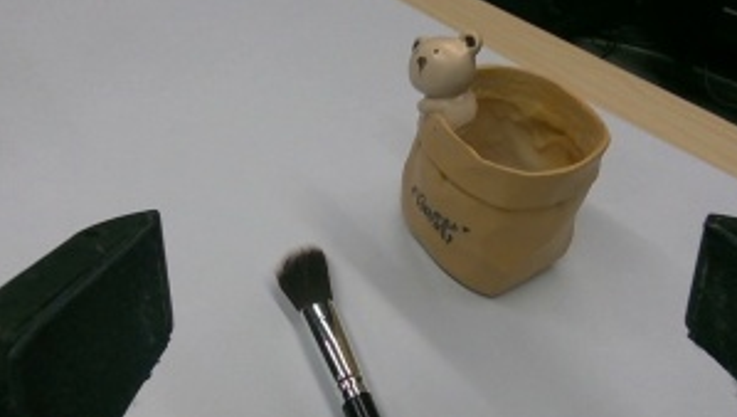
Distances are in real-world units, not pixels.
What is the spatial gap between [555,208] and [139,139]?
24.2cm

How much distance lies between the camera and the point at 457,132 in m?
0.216

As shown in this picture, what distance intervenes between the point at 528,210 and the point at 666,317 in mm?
96

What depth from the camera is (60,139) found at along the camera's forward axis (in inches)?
12.54

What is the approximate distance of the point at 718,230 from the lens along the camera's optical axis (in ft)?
0.253

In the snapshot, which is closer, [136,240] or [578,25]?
[136,240]

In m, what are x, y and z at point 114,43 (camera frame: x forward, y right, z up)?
(0.402, -0.190, 0.124)

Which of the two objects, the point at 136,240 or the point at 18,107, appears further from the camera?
the point at 18,107

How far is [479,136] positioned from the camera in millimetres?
263

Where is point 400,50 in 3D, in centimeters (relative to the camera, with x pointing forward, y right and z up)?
(40.8, 2.5, 12.1)

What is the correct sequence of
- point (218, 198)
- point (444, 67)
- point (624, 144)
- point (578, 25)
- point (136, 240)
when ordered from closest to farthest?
1. point (136, 240)
2. point (444, 67)
3. point (218, 198)
4. point (624, 144)
5. point (578, 25)

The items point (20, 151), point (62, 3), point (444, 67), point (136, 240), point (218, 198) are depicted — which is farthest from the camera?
point (62, 3)

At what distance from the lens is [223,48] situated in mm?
403

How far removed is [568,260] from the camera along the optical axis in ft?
0.861

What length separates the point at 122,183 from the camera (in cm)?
29.3

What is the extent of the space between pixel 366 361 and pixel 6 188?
0.709ft

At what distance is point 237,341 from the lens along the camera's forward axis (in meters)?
0.227

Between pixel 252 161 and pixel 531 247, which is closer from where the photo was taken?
pixel 531 247

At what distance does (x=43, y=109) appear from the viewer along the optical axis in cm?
33.9

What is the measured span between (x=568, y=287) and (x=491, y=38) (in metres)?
0.285

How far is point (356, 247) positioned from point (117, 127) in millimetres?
175

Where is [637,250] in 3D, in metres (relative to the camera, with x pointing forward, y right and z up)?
(0.269, 0.137, -0.021)

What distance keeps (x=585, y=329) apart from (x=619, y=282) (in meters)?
0.036
